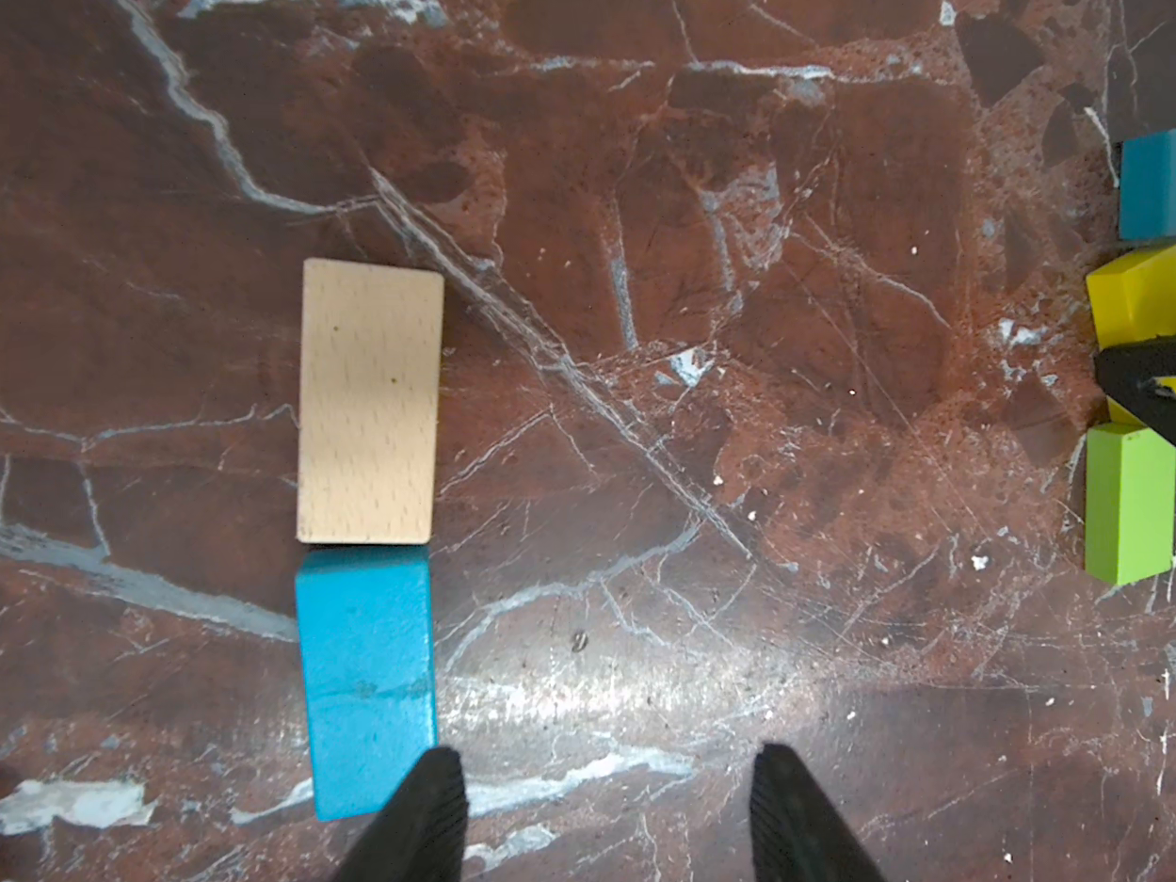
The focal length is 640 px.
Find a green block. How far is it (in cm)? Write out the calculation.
Location: (1130, 515)
Edges: (1130, 582), (1131, 426)
Apparent size = √((1131 - 1130)² + (582 - 426)²) = 156 px
Actual size ≈ 5.1 cm
Depth = focal length × actual size / apparent size = 640 × 5.1 / 156 = 20.9 cm
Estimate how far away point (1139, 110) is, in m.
0.205
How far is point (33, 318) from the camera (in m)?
0.137
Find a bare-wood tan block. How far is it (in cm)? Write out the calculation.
Location: (370, 370)
Edges: (364, 543), (374, 265)
Apparent size = √((374 - 364)² + (543 - 265)²) = 278 px
Actual size ≈ 5.9 cm
Depth = focal length × actual size / apparent size = 640 × 5.9 / 278 = 13.6 cm
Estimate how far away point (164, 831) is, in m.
0.158
